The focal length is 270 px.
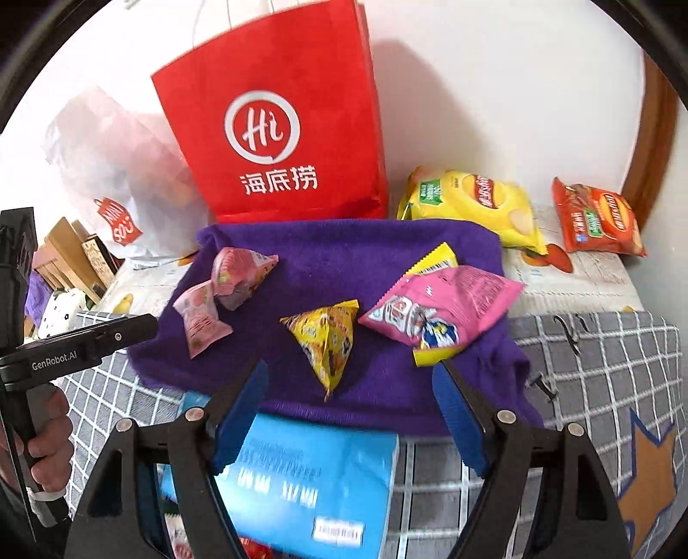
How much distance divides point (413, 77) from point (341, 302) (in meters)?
0.293

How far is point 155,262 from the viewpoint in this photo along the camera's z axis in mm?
361

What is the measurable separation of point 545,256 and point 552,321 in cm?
11.1

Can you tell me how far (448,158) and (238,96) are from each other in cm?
28.1

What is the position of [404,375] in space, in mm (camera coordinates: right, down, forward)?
(44, 66, 201)

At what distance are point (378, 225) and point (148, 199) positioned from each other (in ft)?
0.992

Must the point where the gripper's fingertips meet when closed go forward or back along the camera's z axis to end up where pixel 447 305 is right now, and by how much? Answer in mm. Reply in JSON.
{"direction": "forward", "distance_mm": 49}

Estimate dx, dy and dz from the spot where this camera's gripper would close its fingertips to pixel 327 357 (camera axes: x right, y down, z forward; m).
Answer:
(-0.017, 0.009, 0.053)

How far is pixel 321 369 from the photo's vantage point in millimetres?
189

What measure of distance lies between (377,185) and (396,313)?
0.140m

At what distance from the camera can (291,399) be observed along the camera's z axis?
201mm

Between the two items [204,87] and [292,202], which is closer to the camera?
[204,87]

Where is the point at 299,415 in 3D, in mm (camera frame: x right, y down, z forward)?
(-34, 83, 164)

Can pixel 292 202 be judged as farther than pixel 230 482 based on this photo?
Yes

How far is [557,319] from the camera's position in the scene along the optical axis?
202 mm

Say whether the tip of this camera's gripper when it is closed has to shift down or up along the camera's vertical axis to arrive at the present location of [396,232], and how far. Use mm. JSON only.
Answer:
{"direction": "up", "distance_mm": 102}

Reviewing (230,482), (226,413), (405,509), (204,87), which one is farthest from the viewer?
(204,87)

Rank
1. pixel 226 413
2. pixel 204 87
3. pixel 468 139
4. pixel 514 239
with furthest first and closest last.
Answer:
pixel 468 139
pixel 514 239
pixel 204 87
pixel 226 413

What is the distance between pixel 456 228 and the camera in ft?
0.855

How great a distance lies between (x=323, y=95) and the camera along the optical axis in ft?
0.606

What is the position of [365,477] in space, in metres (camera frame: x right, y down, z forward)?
(0.008, 0.099, 0.117)

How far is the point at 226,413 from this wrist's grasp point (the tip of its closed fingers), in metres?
0.071

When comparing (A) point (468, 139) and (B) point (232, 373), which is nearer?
(B) point (232, 373)

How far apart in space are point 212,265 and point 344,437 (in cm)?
26.5

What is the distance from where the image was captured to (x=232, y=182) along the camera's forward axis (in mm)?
275

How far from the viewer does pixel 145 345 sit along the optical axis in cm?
20.9

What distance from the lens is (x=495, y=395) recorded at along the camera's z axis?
154 millimetres
